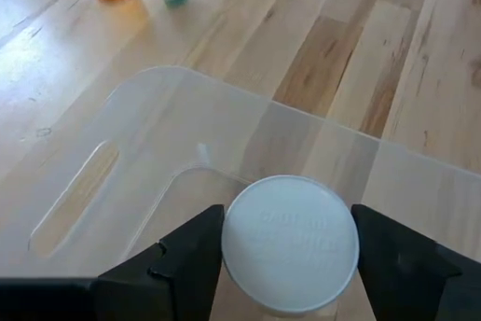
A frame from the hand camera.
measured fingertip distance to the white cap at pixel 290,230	1.5 cm
